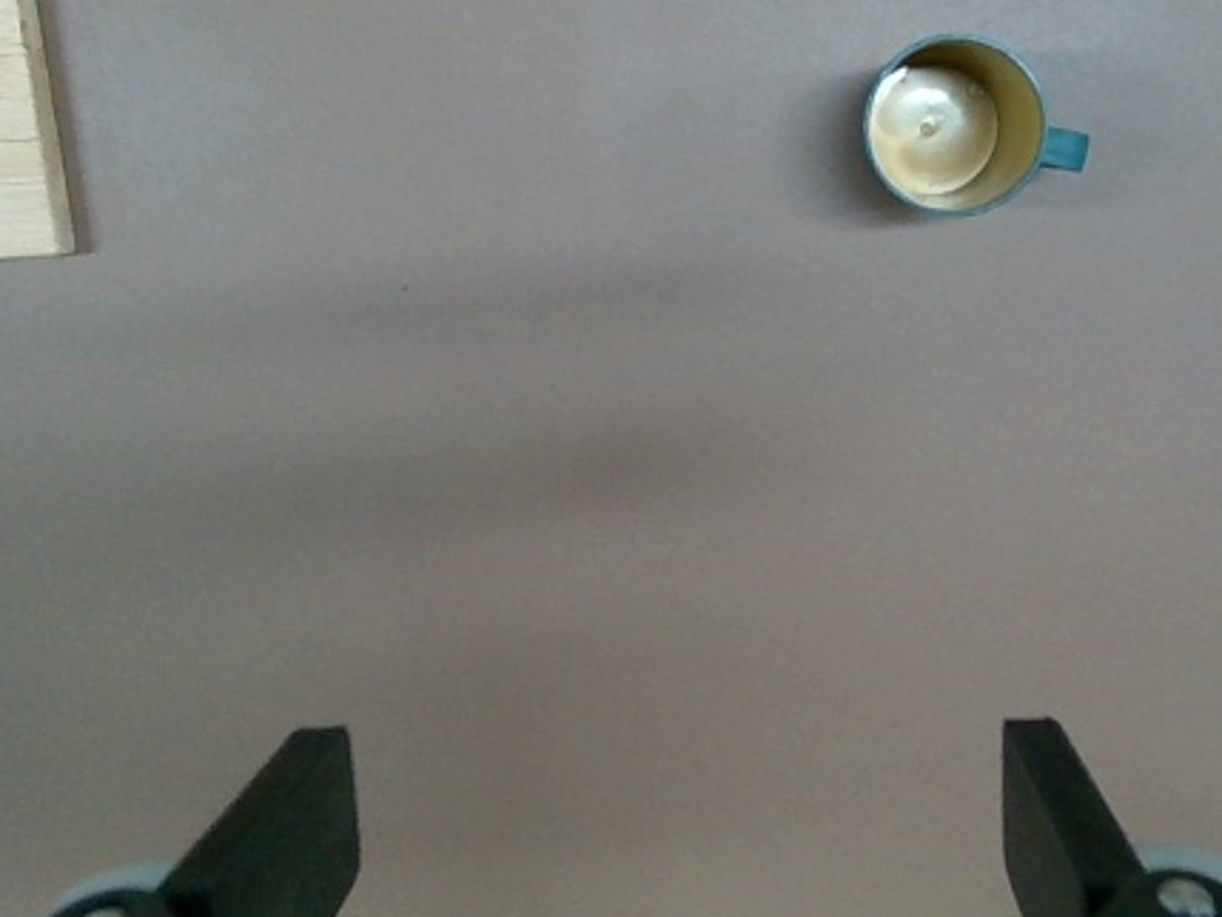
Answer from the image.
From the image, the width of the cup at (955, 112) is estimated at 9 cm.
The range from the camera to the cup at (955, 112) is 59 cm.
